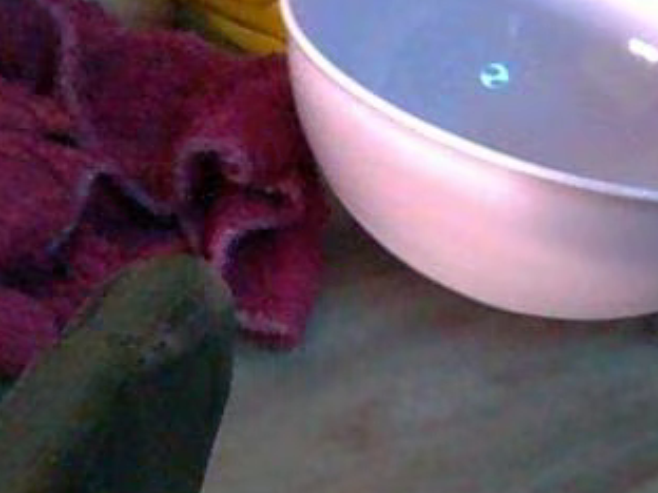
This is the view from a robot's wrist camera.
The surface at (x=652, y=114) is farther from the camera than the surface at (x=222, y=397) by 14.7 cm.
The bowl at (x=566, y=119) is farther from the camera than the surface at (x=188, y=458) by 16.3 cm.
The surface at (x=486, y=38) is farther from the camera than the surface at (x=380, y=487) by 8.8 cm.
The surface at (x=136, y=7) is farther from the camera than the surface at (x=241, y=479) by 11.4 cm.
